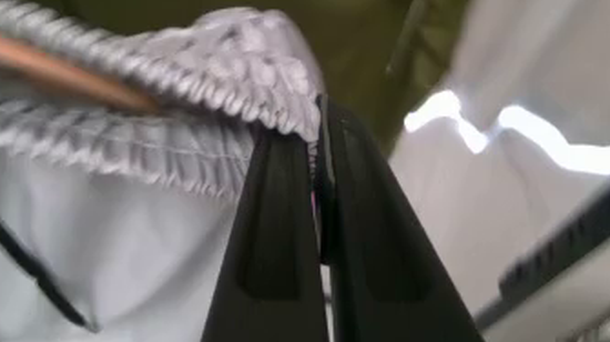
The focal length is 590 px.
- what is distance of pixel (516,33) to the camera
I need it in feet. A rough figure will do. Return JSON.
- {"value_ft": 4}
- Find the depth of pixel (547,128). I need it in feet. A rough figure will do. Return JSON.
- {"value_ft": 5}
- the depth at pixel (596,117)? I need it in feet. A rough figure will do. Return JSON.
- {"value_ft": 5}
